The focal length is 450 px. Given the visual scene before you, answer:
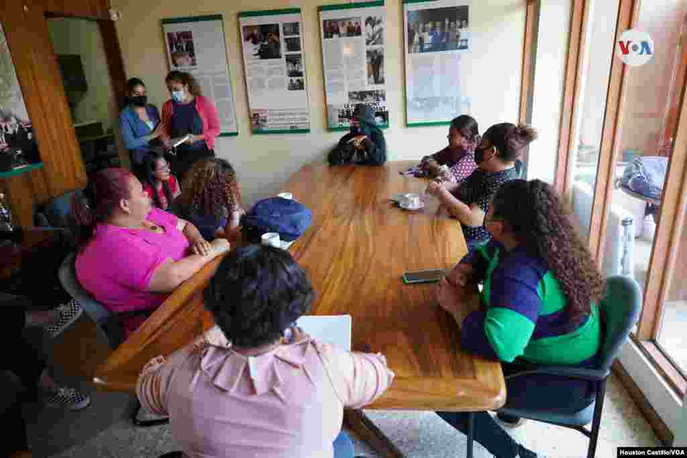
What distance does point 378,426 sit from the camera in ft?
6.13

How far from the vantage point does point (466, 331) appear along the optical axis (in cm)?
112

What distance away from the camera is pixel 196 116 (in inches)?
153

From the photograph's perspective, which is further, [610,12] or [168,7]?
[168,7]

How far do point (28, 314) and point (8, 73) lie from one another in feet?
5.82

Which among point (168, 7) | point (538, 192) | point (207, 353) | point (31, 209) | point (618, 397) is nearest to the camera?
point (207, 353)

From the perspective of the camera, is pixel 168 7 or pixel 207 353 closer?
pixel 207 353

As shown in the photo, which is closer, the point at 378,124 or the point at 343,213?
the point at 343,213

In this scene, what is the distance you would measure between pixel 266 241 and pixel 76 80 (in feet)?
12.6

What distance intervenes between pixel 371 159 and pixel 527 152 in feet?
3.99

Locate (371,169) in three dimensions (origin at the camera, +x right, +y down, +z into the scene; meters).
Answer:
(0.20, -0.43, 3.29)

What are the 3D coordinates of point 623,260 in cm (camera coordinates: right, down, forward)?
(149, 17, 238)

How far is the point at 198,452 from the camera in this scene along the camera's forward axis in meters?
0.85

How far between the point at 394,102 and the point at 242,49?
4.97 ft

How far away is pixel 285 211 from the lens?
6.47 ft

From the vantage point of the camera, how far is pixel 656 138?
6.77 ft

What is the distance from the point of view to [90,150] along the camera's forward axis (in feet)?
13.9

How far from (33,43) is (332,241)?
313 cm

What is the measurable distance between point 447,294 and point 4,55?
11.8ft

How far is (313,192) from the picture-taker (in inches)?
107

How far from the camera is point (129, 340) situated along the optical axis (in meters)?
1.26

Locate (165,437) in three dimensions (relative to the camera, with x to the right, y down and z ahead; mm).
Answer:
(-760, 891, 1907)

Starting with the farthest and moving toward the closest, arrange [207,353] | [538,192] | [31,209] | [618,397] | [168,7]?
[168,7] → [31,209] → [618,397] → [538,192] → [207,353]
